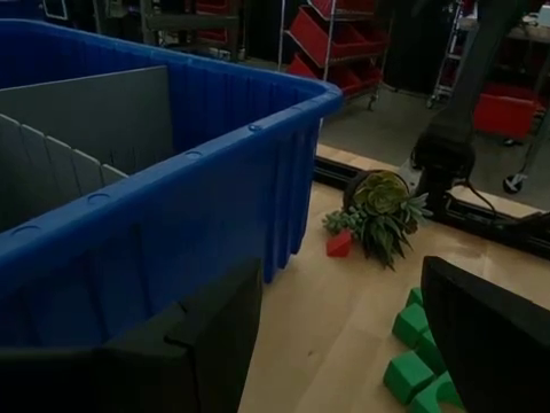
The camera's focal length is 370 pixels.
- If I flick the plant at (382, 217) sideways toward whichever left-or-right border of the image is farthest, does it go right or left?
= left
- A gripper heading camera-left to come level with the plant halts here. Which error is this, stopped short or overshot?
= overshot
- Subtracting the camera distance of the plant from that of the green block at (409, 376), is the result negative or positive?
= negative
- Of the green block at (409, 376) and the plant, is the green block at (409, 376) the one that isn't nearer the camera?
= no
